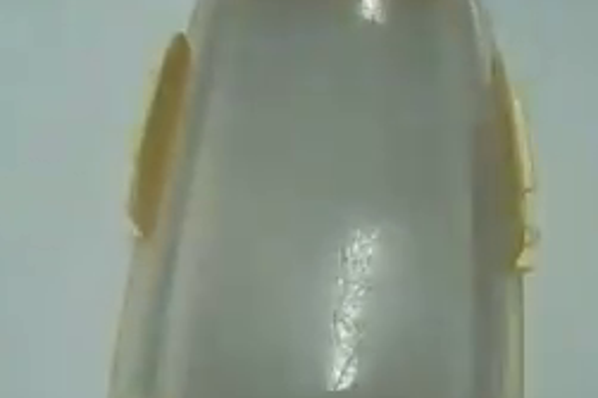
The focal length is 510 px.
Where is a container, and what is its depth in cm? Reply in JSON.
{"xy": [320, 344], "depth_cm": 13.4}
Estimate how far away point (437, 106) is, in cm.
15.6
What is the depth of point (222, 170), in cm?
15.3
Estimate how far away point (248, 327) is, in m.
0.137
